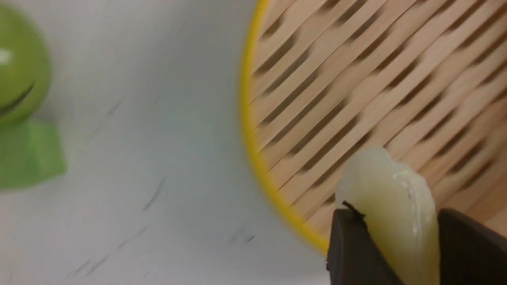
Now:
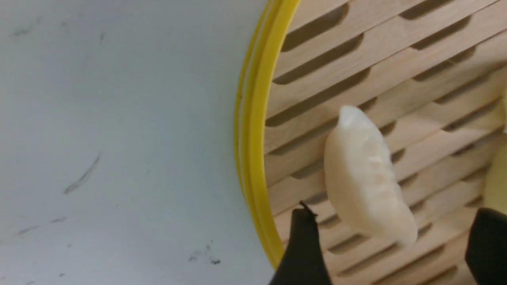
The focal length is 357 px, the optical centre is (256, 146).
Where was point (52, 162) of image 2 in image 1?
[131, 177]
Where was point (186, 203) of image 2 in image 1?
[218, 184]
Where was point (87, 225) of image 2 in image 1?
[160, 213]
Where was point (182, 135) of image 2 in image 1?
[204, 140]
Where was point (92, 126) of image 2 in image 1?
[150, 149]
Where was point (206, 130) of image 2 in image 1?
[218, 133]
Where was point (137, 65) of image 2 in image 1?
[167, 105]
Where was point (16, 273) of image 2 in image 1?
[123, 257]
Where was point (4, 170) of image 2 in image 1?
[105, 190]
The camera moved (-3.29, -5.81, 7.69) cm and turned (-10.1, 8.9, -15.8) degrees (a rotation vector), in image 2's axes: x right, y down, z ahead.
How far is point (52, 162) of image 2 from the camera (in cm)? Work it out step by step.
Match in image 1: (131, 177)
Lens distortion: small
Corrected for the turn = (131, 177) rotated by (10.1, -8.9, 15.8) degrees = (69, 68)
Shift in y = 68 - 162 = -94 px
Pixels from centre = 68 - 146 = -78 px
Depth = (focal length * move down - pixels from centre * move ahead) / shift = (357 * (-5.81) - (-78) * 7.69) / (-94) = (-2074.17 - (-599.82)) / (-94) = -1474.35 / (-94) = 15.7 cm
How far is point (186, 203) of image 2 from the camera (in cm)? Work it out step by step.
Match in image 1: (218, 184)
Lens distortion: small
Corrected for the turn = (218, 184) rotated by (10.1, -8.9, 15.8) degrees = (161, 102)
Shift in y = 102 - 203 = -101 px
Pixels from centre = 102 - 146 = -44 px
Depth = (focal length * move down - pixels from centre * move ahead) / shift = (357 * (-5.81) - (-44) * 7.69) / (-101) = (-2074.17 - (-338.36)) / (-101) = -1735.81 / (-101) = 17.2 cm
